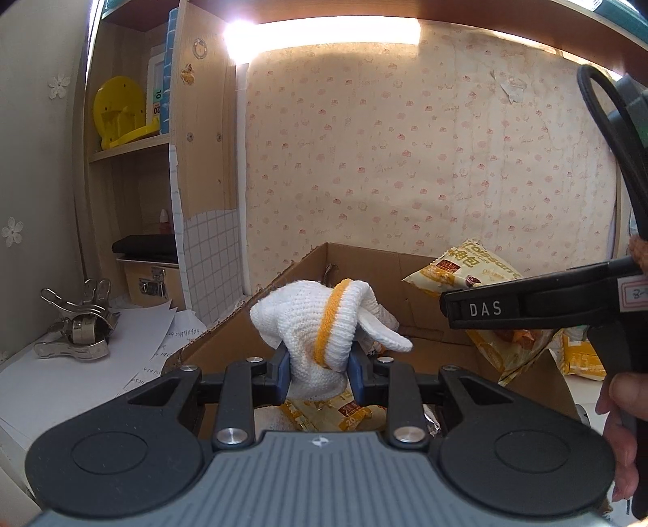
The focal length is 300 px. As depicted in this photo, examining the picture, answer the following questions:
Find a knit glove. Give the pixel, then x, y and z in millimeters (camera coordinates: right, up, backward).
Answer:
(320, 320), at (0, -21, -137)

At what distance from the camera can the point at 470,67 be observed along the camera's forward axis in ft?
0.938

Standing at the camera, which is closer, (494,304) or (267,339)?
(494,304)

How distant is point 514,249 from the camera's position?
36.1 centimetres

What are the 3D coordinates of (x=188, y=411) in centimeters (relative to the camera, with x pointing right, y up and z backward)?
(-3.7, -3.8, -7.3)

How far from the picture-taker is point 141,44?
0.356 m

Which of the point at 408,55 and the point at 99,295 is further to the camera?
the point at 99,295

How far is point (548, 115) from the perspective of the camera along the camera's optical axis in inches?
10.88

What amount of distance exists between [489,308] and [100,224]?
527mm

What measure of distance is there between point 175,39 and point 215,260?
1.018ft

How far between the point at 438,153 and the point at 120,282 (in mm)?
539

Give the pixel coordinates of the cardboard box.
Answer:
(409, 292)

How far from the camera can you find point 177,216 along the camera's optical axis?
1.074ft

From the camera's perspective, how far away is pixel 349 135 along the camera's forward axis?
0.372m

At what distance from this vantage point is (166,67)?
281mm

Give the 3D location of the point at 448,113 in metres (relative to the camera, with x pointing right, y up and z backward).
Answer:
(0.167, 0.208, -0.324)

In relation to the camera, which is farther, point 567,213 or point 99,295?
point 99,295

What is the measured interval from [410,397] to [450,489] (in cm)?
3.6

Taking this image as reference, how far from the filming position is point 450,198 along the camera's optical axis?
0.363 m
